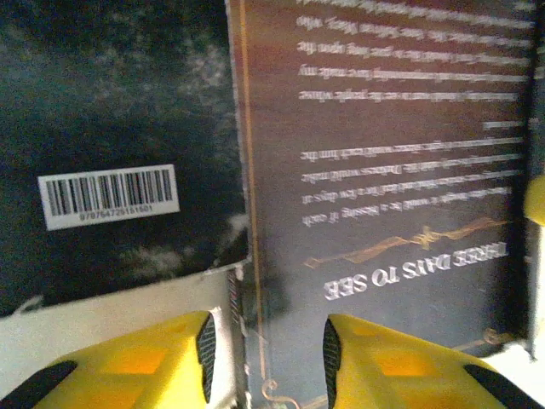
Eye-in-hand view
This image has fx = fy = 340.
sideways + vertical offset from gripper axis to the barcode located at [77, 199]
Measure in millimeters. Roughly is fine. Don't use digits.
Thirty-eight millimetres to the left; forty-four millimetres up
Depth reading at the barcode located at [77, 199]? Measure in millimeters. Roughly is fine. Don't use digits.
Sixty-six millimetres
